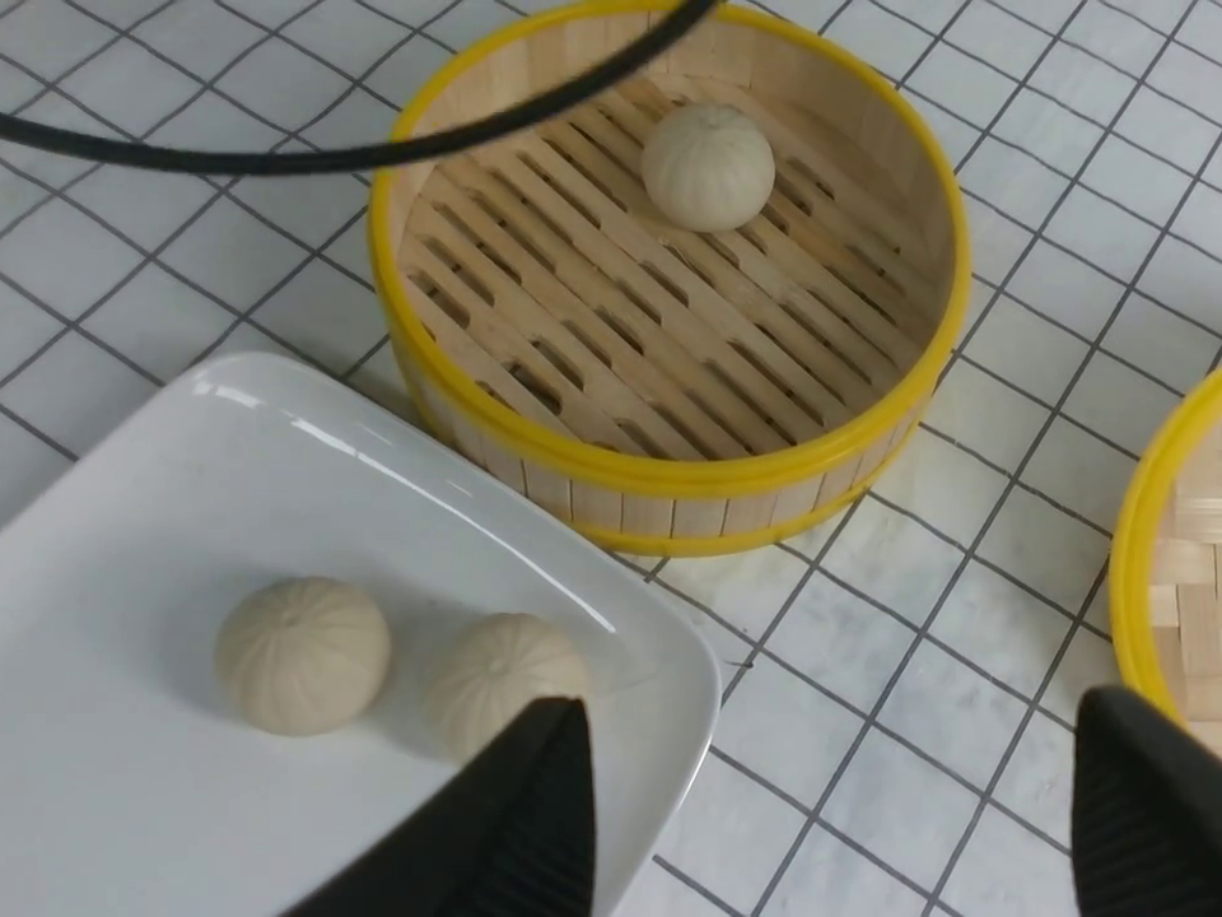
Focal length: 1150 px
(1) Measuring sideways from the plate at x=133, y=806, which edge of the frame, right or left, could a ruler reach only in the longest distance?
Solution: right
(2) Ignoring the half of the frame that the part of the plate at x=133, y=806 is in, which half remains to look at, left or right?
Solution: right
